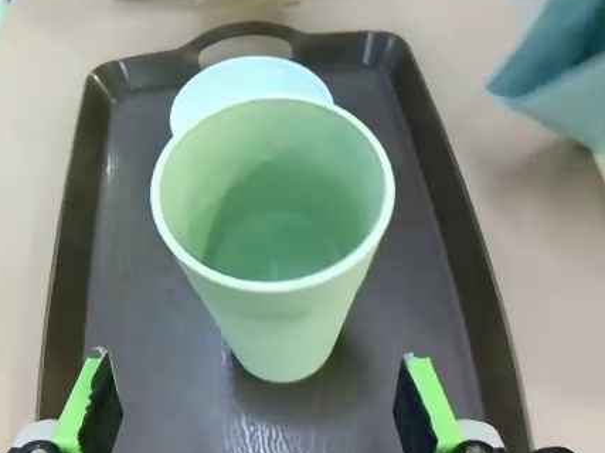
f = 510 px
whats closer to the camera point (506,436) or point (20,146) point (506,436)
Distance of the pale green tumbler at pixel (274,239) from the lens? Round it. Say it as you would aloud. twenty-six centimetres
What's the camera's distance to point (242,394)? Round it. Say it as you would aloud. twenty-nine centimetres
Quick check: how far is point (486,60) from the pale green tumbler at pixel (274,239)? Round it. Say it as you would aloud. thirty-one centimetres
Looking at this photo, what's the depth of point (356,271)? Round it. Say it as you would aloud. seventeen centimetres
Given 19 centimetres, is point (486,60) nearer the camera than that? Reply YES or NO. NO
